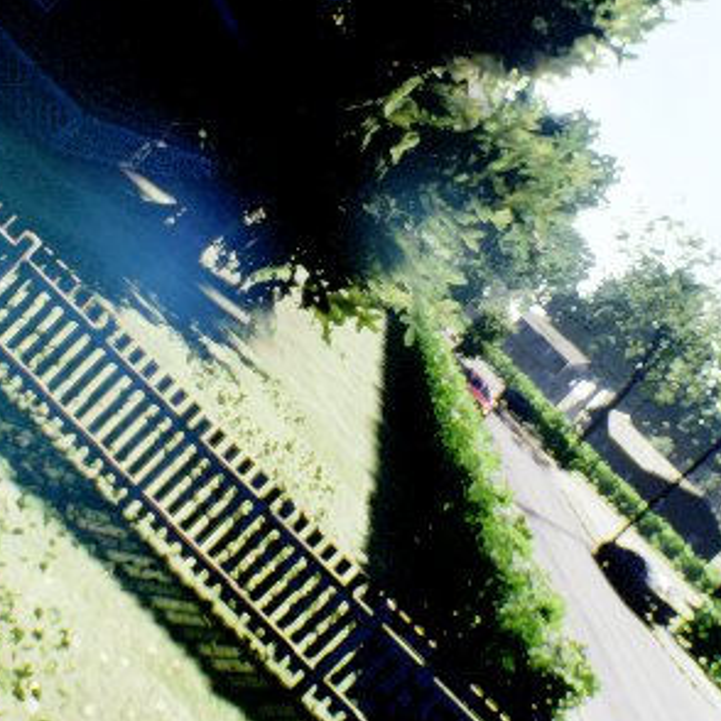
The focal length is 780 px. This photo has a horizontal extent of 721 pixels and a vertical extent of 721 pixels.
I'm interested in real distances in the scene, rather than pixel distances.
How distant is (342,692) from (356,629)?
713 millimetres

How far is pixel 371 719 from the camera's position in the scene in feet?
27.2

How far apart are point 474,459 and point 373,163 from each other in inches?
251

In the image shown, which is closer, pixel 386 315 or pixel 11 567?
pixel 11 567

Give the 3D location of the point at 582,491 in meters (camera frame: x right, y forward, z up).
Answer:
(16.03, 60.33, -9.05)

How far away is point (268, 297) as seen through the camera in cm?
1672

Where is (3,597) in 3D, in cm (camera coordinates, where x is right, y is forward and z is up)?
(-257, 577, -165)

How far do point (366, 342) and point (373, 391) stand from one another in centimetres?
702

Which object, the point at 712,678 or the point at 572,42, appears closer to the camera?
the point at 572,42

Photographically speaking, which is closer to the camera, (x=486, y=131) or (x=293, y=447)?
(x=293, y=447)

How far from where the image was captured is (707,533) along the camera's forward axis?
81694 mm

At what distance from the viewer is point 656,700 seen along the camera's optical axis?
73.7ft

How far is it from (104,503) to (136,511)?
359 millimetres

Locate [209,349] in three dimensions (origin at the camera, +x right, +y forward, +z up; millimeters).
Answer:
(-2758, 14150, 283)

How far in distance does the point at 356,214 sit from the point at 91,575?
37.5ft

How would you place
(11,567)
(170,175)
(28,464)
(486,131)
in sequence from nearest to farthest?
1. (11,567)
2. (28,464)
3. (486,131)
4. (170,175)

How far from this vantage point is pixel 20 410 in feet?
25.5

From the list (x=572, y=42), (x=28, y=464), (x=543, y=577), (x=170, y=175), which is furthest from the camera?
(x=170, y=175)

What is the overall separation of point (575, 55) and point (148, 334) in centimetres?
984

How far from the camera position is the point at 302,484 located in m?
12.8

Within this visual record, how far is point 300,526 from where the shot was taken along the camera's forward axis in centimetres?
798

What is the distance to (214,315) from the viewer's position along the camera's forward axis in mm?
16145

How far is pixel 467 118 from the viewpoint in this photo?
16263 mm
